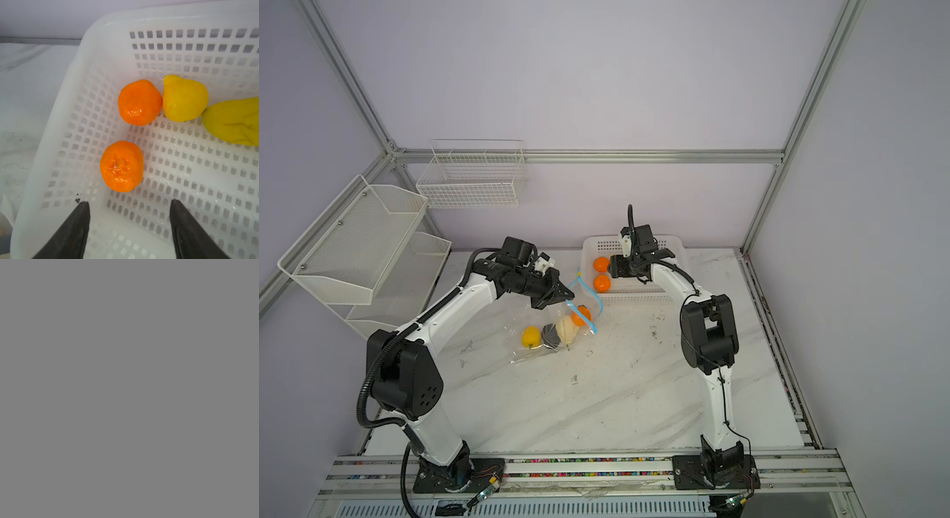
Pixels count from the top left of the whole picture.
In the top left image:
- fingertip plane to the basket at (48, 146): 7 cm
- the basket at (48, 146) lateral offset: Left by 8 cm
